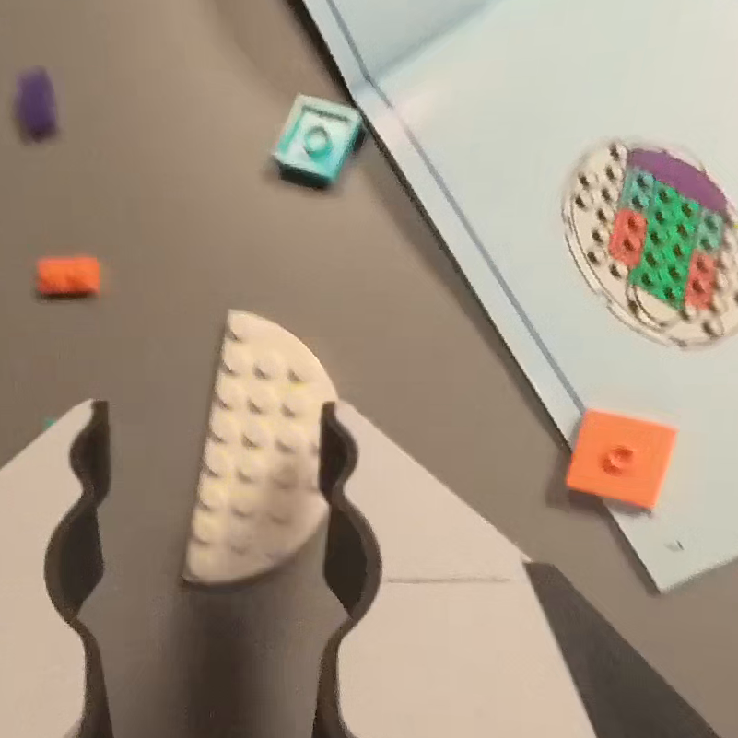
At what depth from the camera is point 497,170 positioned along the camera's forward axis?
0.18 metres

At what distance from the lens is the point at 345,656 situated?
7.8 cm

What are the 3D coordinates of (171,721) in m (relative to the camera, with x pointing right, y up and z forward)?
(-0.047, -0.083, 0.158)

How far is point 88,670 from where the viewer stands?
0.07 metres

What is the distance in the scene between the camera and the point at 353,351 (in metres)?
0.17

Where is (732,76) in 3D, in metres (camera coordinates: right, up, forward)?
(0.066, 0.054, 0.174)

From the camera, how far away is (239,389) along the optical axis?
0.17m

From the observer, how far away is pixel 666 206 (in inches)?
6.69

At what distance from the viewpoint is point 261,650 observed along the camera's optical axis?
6.28 inches

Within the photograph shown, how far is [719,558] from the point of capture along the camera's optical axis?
0.15 metres

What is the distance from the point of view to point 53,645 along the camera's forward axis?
0.238ft
